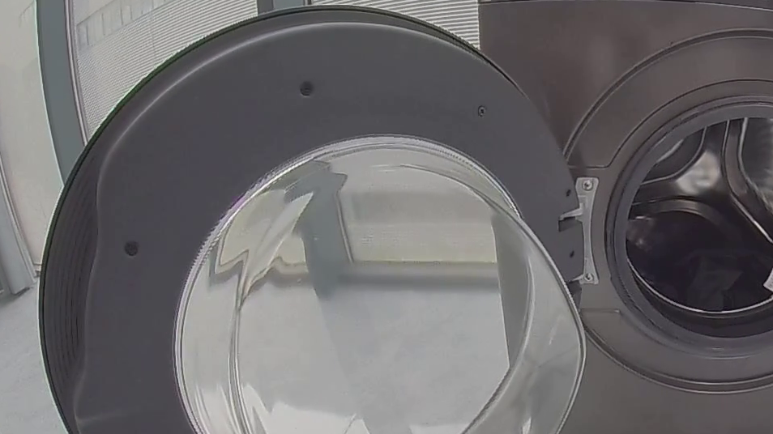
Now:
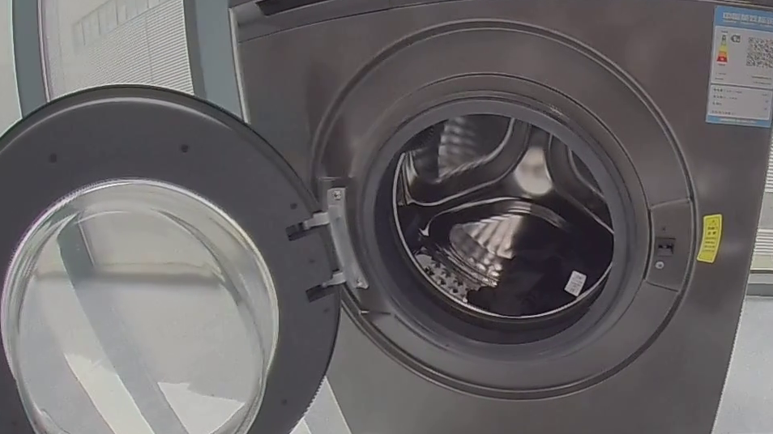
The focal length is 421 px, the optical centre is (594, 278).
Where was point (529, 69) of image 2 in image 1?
out of view
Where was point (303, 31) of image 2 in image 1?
[584, 5]
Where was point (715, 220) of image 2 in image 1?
out of view
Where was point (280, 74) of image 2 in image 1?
[543, 46]
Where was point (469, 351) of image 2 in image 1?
[692, 345]
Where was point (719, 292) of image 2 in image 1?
out of view
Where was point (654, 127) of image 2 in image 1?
out of view
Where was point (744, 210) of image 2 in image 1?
out of view
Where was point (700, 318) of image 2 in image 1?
out of view
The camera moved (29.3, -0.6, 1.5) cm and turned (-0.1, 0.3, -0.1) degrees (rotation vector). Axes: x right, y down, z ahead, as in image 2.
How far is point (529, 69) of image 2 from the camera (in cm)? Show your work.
Same point in image 1: out of view, so can't triangulate
Estimated depth ≈ 37.7 cm
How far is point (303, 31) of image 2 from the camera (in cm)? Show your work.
Same point in image 1: (584, 5)
Lens distortion: too large to triangulate
Estimated depth ≈ 34.7 cm
